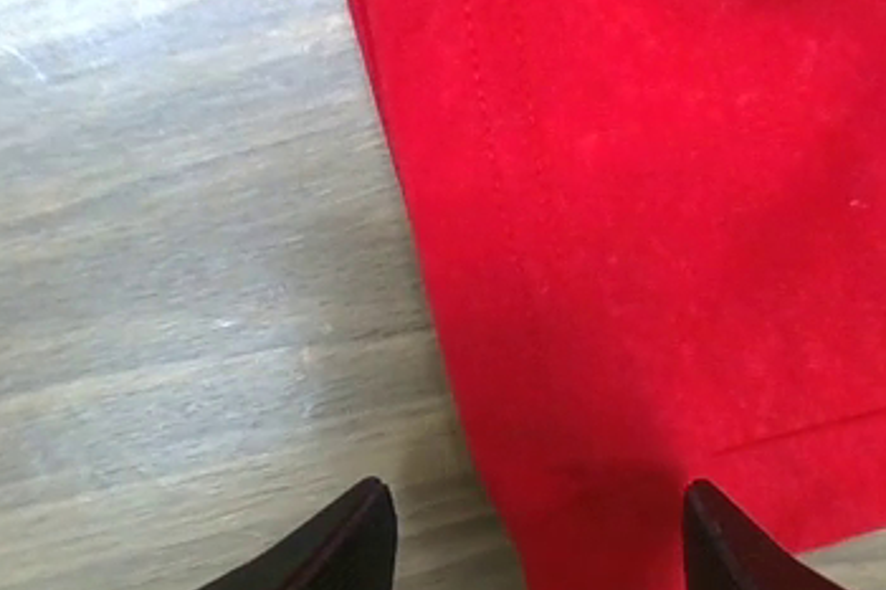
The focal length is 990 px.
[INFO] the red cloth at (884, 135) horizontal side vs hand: Right.
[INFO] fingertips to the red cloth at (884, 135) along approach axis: 3.6 centimetres.
